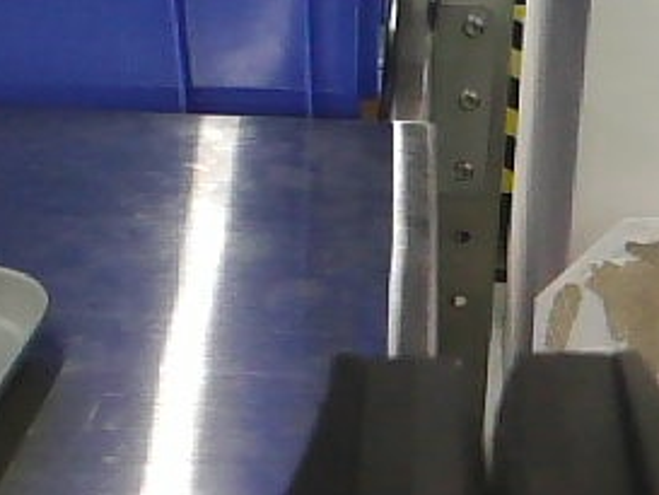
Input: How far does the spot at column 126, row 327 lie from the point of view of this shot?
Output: Estimated at 0.433 metres.
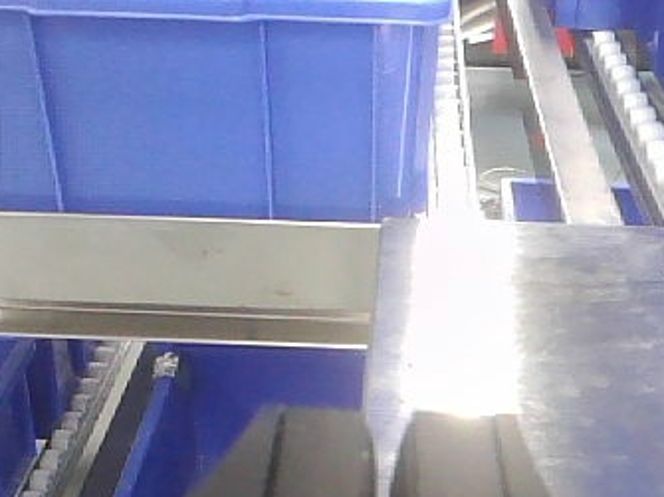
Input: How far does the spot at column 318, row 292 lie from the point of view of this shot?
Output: Estimated at 0.639 metres.
